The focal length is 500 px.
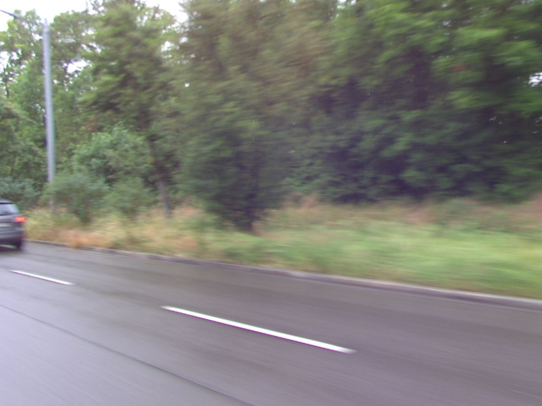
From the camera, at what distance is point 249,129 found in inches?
412

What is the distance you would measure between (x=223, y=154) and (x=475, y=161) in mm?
8366

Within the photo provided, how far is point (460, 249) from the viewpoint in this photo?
26.4 feet

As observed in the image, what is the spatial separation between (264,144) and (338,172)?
8148 millimetres

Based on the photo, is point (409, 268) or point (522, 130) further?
point (522, 130)

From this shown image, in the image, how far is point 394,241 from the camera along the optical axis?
873cm

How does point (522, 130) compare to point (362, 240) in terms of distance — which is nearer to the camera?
point (362, 240)

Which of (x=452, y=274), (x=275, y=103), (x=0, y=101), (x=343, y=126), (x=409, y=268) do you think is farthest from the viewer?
(x=0, y=101)

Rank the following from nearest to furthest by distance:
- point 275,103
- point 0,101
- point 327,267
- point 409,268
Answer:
point 409,268, point 327,267, point 275,103, point 0,101

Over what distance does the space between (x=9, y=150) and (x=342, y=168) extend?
1730 centimetres

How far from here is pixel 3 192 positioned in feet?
79.2

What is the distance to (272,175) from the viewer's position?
13.3 metres

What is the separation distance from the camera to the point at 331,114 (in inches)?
775

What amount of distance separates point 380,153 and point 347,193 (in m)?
1.99

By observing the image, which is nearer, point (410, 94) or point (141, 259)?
point (141, 259)

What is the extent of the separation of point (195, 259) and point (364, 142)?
8066mm

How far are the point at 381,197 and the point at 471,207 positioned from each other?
406 centimetres

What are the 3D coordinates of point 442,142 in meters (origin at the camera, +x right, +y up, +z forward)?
(5.52, 1.89, 15.47)

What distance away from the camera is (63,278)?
10.1 m

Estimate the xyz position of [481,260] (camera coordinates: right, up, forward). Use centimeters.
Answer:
(317, -84, 722)

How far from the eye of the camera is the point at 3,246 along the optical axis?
14.8 m

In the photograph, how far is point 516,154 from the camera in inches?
574

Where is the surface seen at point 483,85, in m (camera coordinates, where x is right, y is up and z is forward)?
(6.11, 3.28, 13.75)
